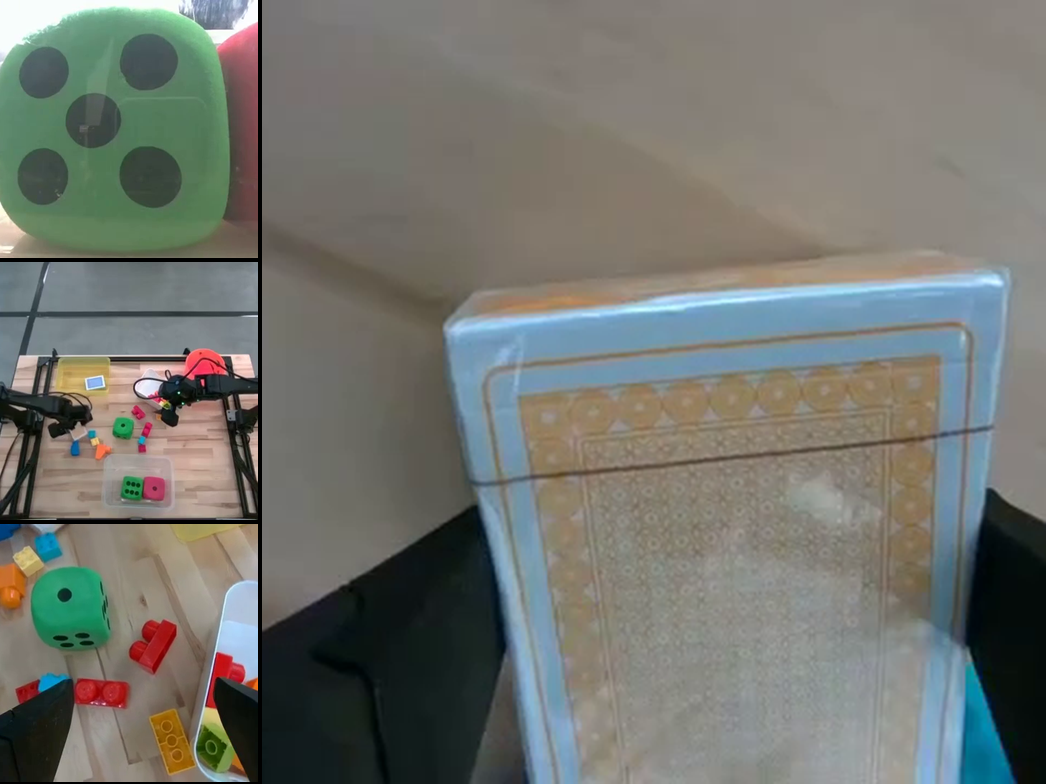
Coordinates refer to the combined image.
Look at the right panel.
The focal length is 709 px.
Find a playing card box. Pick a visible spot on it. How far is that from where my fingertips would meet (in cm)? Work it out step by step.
Where the fingertips would meet: at (723, 521), depth: about 11.0 cm
Playing card box: at (731, 523), depth: about 8.5 cm
Forward = object depth - fingertip depth = 8.5 - 11.0 = -2.5 cm
Right of the fingertips: about -0.1 cm
Down from the fingertips: about -0.4 cm
Straight-line distance = sqrt(forward^2 + right^2 + down^2) = sqrt((-2.5)^2 + (-0.1)^2 + (-0.4)^2) = 2.5 cm
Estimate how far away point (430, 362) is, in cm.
10.2
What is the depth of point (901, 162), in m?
0.097
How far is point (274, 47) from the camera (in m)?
0.085
